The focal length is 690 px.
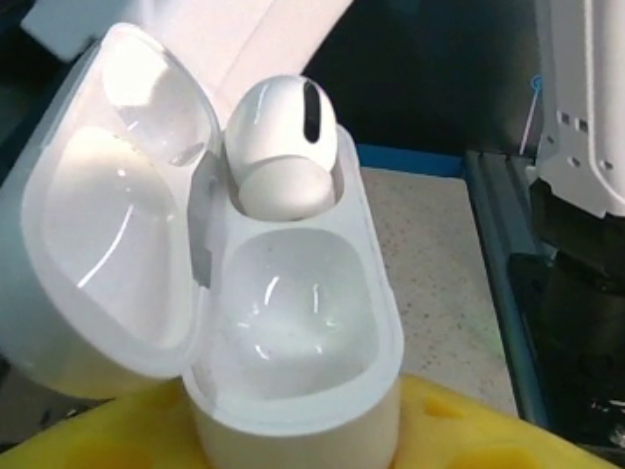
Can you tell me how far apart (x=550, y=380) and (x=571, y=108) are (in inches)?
7.63

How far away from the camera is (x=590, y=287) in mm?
439

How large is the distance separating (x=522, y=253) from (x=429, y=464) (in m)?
0.531

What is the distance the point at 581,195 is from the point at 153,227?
1.171 ft

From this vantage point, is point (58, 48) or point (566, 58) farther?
point (566, 58)

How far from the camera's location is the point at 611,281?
0.427m

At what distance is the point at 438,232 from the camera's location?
608 millimetres

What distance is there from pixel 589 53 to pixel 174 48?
22.6 cm

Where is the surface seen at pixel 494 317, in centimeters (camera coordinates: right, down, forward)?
(13.3, 5.9, 51.4)

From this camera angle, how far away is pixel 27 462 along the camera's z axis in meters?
0.069

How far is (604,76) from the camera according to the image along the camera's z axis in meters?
0.312

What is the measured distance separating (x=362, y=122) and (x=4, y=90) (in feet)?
2.019

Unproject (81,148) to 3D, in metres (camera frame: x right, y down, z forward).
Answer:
(-0.023, -0.009, 0.068)

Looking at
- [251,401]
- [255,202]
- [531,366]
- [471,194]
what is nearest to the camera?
[251,401]

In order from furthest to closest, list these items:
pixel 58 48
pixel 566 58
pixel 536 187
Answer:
pixel 536 187
pixel 566 58
pixel 58 48

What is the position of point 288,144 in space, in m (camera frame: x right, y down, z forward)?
(-0.003, -0.011, 0.081)

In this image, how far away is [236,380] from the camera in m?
0.064

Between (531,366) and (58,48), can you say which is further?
(531,366)

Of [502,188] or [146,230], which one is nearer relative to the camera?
[146,230]

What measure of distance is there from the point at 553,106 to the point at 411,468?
316mm

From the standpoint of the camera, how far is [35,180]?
0.061 m

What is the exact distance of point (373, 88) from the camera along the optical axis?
28.99 inches

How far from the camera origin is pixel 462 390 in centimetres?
44.6
